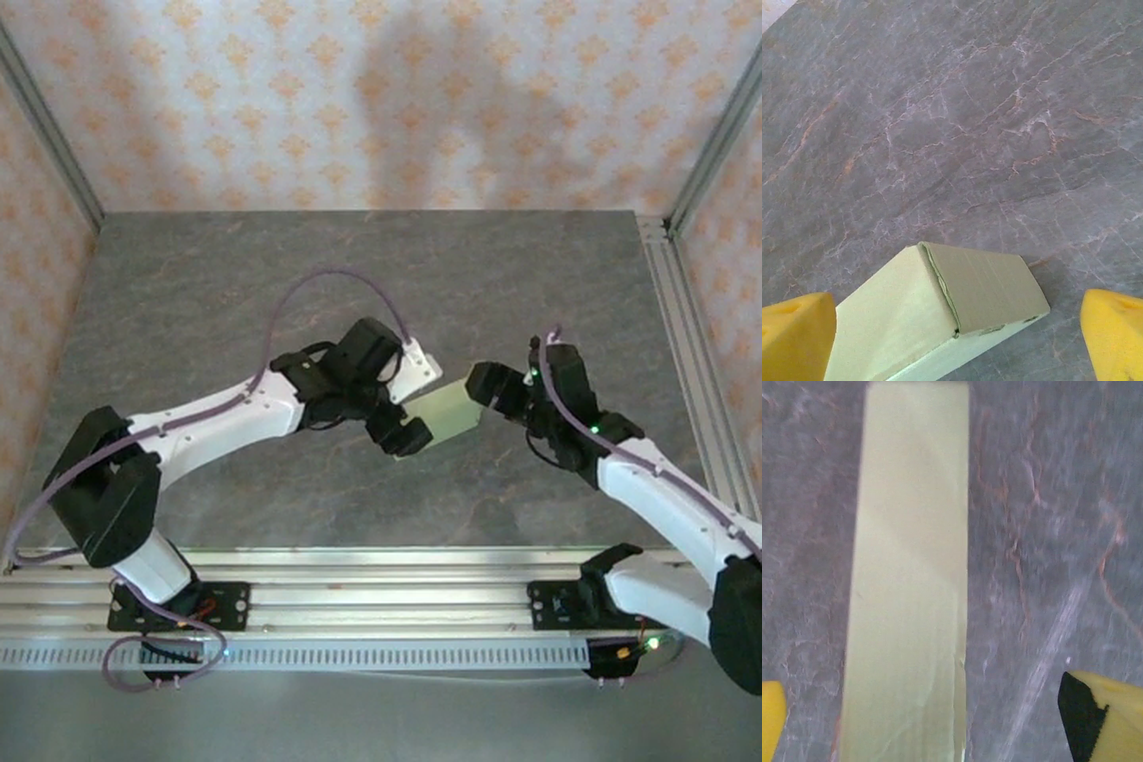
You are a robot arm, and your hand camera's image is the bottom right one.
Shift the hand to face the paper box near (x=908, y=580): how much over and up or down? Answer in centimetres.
0.4 cm left; 2.2 cm up.
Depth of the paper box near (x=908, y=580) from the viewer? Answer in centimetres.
10.9 cm.
